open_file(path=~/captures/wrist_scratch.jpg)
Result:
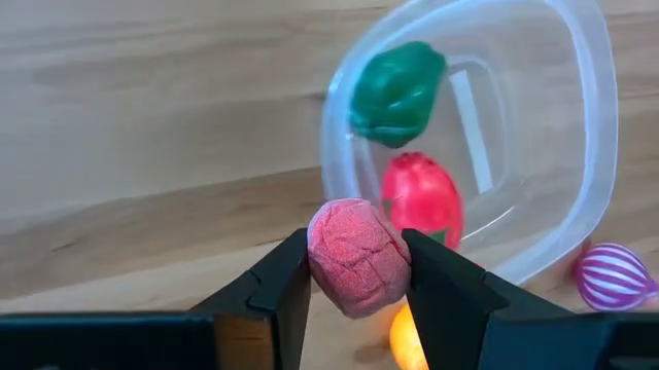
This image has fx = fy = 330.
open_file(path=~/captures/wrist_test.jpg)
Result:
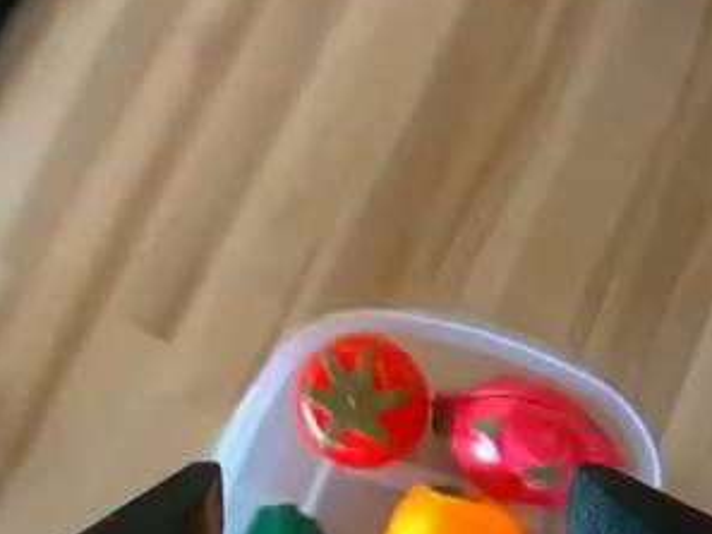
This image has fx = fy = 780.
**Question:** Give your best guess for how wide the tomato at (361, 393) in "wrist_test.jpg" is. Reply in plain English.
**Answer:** 5.0cm

